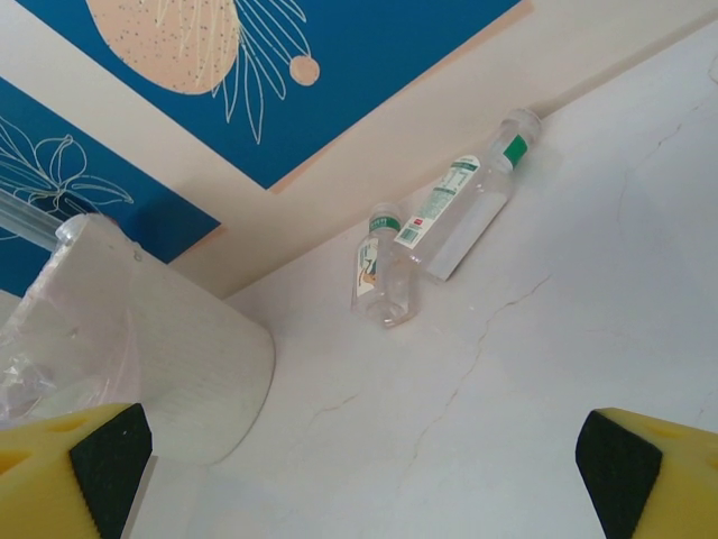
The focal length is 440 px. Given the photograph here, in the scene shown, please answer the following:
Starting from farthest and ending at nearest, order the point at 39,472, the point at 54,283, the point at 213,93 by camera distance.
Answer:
the point at 213,93 > the point at 54,283 > the point at 39,472

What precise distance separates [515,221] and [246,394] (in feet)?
1.31

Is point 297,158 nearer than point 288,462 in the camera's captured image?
No

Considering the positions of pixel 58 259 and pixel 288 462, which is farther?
pixel 288 462

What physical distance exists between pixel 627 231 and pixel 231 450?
533mm

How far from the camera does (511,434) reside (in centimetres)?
34.1

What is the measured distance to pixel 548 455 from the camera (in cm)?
31.4

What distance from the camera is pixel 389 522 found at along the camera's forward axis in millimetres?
375

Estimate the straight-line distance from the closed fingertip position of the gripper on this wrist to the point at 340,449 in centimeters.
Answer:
39.7

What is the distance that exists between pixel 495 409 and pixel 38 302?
1.430ft

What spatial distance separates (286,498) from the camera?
478 millimetres

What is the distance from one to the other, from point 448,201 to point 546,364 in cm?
18.0

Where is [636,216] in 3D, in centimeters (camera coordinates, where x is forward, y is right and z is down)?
(36.1, 23.1, -4.4)

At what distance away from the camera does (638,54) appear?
1.446 feet

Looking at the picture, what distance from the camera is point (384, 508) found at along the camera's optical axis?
0.39m

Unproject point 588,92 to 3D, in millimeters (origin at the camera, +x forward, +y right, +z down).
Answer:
(477, 253, -193)

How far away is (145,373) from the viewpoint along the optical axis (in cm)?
49.4

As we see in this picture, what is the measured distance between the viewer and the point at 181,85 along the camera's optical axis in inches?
21.02

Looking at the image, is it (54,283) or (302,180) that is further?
(302,180)

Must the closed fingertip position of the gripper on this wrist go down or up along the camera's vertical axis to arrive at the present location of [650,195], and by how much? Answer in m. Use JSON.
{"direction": "up", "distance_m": 0.094}

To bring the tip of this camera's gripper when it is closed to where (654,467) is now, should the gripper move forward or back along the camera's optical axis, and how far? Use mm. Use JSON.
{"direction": "back", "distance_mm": 23}

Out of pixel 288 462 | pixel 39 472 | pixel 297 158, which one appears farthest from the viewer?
pixel 297 158

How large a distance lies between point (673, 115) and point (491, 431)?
12.47 inches

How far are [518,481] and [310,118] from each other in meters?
0.45

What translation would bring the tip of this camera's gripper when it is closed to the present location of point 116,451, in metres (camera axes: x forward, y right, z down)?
(-0.010, -0.048, 0.001)

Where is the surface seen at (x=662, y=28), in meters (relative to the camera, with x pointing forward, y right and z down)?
(0.419, 0.293, -0.231)

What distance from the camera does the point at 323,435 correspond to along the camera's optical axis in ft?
1.60
